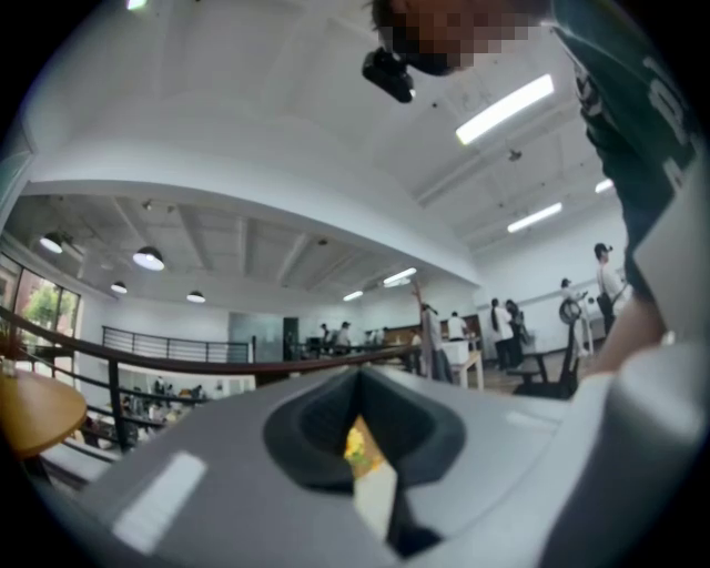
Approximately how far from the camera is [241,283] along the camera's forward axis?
5.469 meters

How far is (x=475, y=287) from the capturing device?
157.93 inches

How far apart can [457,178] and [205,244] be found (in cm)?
611.4

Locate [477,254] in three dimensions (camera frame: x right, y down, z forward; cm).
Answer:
(361.6, -85.7, 430.8)

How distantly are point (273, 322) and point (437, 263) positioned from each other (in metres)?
6.393

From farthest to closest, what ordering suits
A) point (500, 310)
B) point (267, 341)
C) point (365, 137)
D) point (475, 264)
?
point (267, 341)
point (475, 264)
point (500, 310)
point (365, 137)

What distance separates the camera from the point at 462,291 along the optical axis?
186.36 inches

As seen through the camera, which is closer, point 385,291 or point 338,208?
point 338,208

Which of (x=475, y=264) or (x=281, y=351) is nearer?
(x=475, y=264)

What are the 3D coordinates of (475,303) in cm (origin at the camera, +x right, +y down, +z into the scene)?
(335.8, 56.7, 411.4)

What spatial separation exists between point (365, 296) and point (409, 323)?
84.58 inches

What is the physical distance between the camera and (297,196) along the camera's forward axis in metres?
1.348

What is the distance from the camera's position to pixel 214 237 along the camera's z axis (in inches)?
139.08

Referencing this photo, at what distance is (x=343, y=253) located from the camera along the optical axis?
15.436ft

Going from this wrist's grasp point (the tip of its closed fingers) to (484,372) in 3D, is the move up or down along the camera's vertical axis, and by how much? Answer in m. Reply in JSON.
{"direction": "down", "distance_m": 2.074}

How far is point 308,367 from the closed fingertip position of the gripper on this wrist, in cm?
109.9

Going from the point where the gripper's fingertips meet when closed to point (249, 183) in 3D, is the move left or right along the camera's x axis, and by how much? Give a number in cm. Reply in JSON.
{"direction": "left", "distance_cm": 87.7}

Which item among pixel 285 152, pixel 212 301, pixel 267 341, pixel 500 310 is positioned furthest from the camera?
pixel 267 341

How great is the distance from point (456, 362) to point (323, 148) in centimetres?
298.3

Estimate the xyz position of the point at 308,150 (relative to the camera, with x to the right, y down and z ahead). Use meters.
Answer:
(-0.551, -1.561, 1.618)

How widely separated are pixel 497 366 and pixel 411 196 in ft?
14.796

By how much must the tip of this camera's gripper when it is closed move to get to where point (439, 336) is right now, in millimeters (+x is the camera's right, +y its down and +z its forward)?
(753, 432, 1279)

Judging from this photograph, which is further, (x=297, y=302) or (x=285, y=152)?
(x=297, y=302)

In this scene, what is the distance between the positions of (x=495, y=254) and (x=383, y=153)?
4109 millimetres

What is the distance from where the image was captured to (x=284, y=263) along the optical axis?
17.131ft

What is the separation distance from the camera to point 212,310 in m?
4.880

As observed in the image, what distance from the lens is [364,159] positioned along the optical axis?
224.7cm
